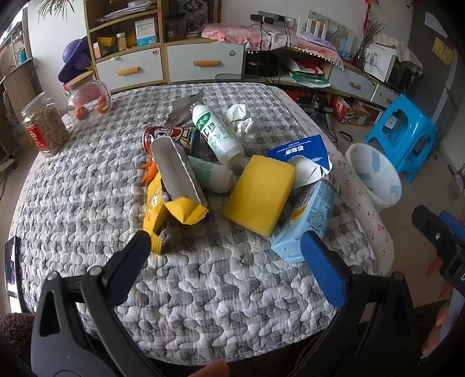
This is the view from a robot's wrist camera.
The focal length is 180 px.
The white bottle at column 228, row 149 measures 3.3 cm across.
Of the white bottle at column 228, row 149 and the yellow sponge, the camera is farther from the white bottle.
